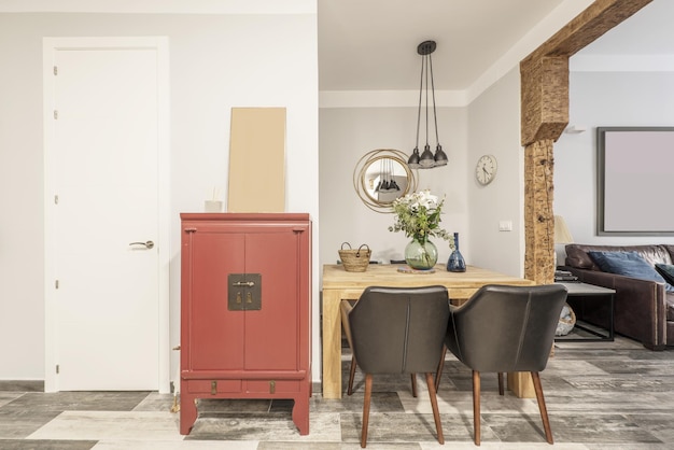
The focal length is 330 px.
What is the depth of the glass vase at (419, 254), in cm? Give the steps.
Edges: (404, 254), (438, 254)
Real size ≈ 26.1 cm
Size in pixels = 438 − 404 = 34 px
Distance from the camera = focal length × real size ÷ size in pixels = 330 × 26.1 ÷ 34 = 253.3 cm
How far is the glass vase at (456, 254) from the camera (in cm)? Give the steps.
Edges: (456, 232), (456, 272)
Real size ≈ 31.7 cm
Size in pixels = 272 − 232 = 40 px
Distance from the camera = focal length × real size ÷ size in pixels = 330 × 31.7 ÷ 40 = 261.5 cm
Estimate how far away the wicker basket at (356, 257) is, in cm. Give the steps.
Edges: (338, 253), (371, 253)
Real size ≈ 26.0 cm
Size in pixels = 371 − 338 = 33 px
Distance from the camera = focal length × real size ÷ size in pixels = 330 × 26.0 ÷ 33 = 260.0 cm
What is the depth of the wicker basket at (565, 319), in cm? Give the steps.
Edges: (567, 302), (556, 336)
Real size ≈ 36.8 cm
Size in pixels = √((567 − 556)² + (336 − 302)²) = 36 px
Distance from the camera = focal length × real size ÷ size in pixels = 330 × 36.8 ÷ 36 = 337.3 cm
